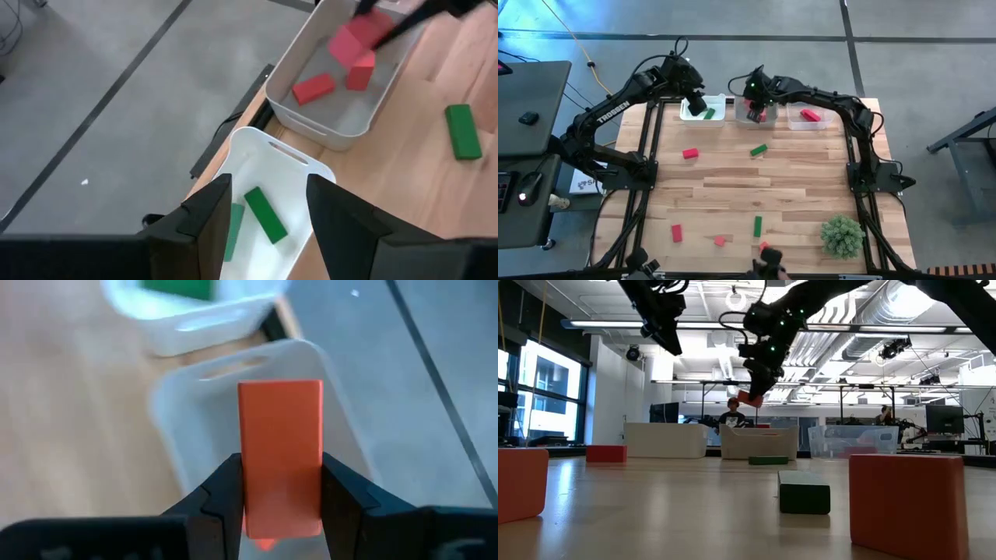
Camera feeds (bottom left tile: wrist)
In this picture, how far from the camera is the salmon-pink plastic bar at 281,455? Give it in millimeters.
It's 88 millimeters away.
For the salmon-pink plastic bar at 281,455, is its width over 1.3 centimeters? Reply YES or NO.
YES.
